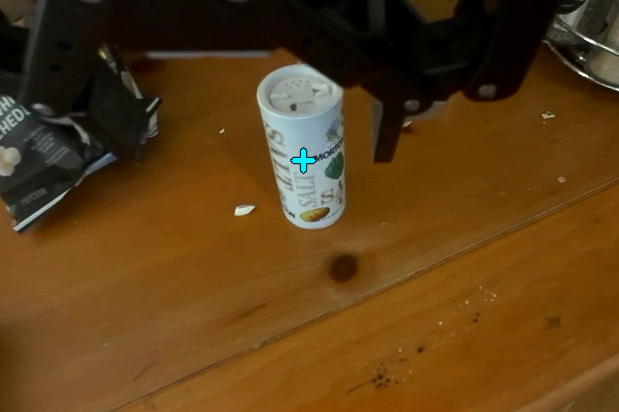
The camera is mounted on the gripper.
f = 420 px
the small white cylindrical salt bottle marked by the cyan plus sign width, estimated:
4.0 centimeters
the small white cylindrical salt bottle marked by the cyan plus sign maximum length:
9.6 centimeters
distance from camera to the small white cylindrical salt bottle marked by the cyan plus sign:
21.5 centimeters
